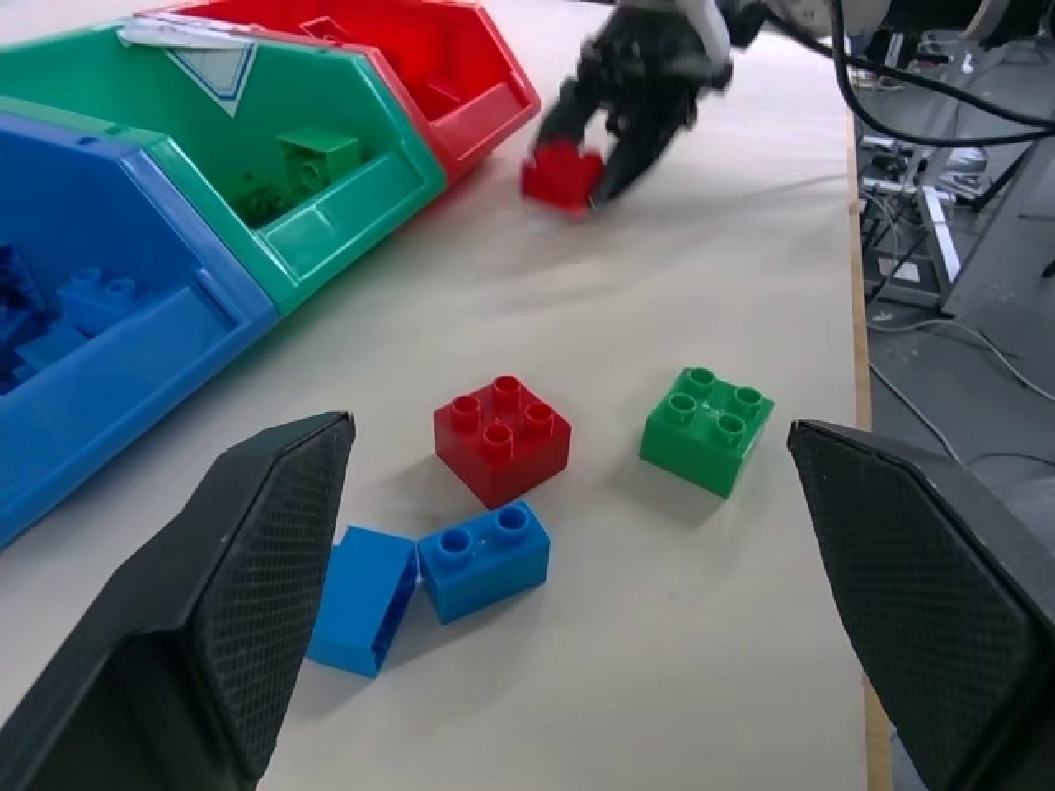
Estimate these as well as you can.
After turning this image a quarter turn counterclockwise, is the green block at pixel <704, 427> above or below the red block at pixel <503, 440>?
above
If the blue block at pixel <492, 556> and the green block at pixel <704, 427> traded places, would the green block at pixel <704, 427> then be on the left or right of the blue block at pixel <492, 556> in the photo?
left
